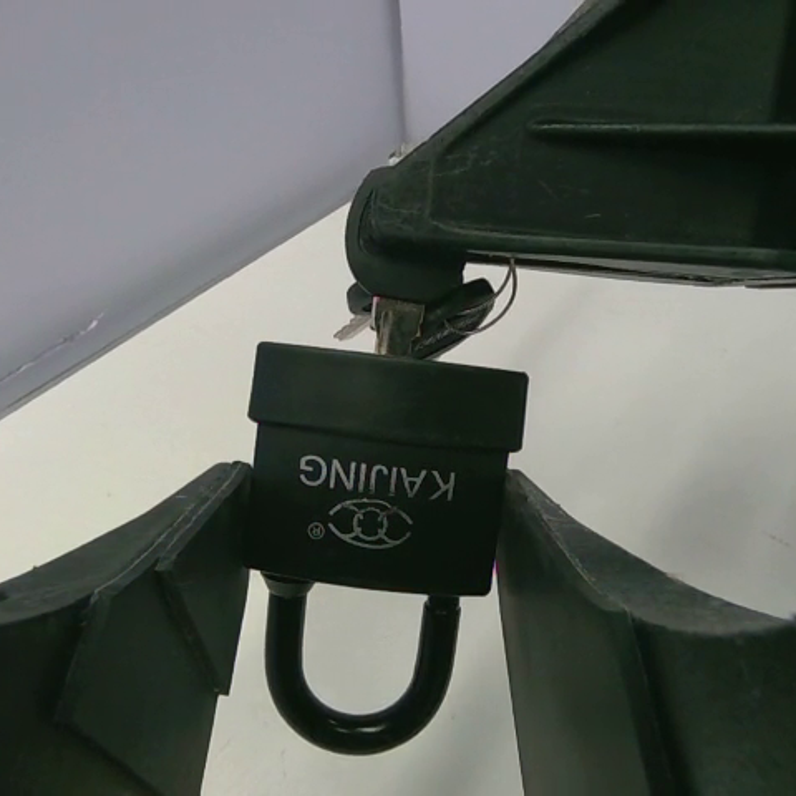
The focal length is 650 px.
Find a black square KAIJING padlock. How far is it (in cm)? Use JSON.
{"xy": [380, 456], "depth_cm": 13.4}
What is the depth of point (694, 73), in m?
0.120
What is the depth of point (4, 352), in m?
0.522
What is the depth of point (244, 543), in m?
0.133
